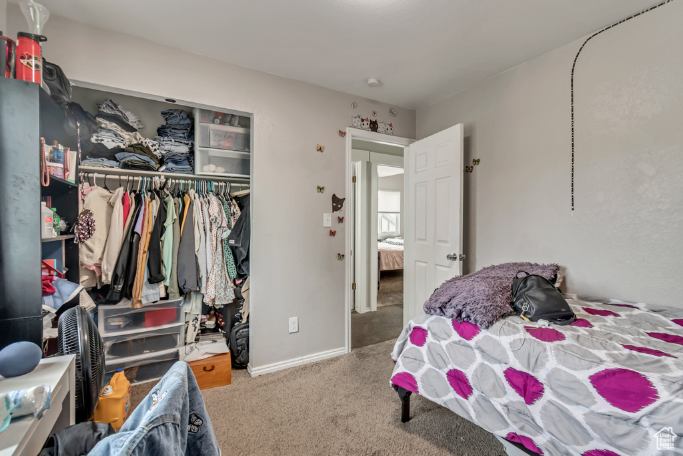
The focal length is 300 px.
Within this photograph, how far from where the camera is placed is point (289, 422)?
1.75m

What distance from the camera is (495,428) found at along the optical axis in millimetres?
1317

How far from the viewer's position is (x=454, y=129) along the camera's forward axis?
2418 mm

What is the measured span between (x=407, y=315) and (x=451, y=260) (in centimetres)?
84

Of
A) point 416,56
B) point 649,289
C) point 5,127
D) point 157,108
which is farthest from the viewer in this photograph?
point 157,108

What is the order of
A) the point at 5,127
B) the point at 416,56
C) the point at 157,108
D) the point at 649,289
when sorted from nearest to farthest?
the point at 5,127, the point at 649,289, the point at 416,56, the point at 157,108

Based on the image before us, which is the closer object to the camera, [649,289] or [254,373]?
[649,289]

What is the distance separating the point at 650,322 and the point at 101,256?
3.16 m

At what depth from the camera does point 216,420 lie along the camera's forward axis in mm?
1764

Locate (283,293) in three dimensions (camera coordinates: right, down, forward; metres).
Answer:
(-0.46, 0.52, 2.39)

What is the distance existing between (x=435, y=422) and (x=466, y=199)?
5.63 ft

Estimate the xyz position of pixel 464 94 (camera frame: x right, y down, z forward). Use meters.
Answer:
(1.06, -1.15, 2.58)

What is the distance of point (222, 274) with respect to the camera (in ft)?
7.71

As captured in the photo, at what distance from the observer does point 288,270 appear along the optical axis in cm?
241

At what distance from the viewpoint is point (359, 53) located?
6.62ft

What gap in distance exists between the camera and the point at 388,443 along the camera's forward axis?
5.14 feet

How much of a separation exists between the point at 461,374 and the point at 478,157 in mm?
1751

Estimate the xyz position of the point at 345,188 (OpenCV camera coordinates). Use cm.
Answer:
(3, -35, 264)

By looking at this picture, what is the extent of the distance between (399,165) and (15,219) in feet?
12.0

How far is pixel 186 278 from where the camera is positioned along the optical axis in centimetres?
221

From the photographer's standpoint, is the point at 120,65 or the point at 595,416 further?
the point at 120,65

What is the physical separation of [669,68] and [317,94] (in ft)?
7.01
